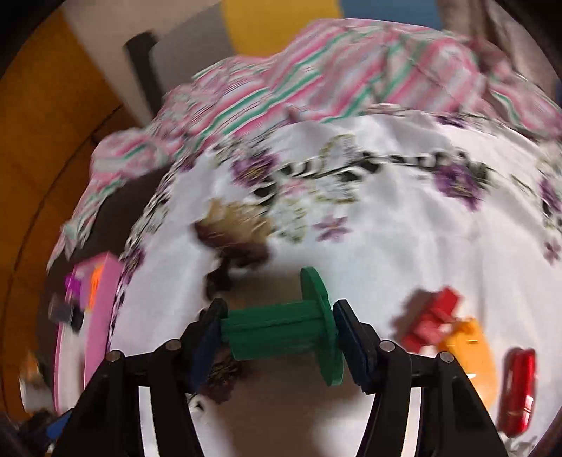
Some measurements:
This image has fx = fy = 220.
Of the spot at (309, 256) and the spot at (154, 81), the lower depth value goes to the spot at (309, 256).
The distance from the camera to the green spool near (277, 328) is 101 millimetres.
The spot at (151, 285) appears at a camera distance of 202 millimetres.
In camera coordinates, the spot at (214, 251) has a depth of 195 millimetres.
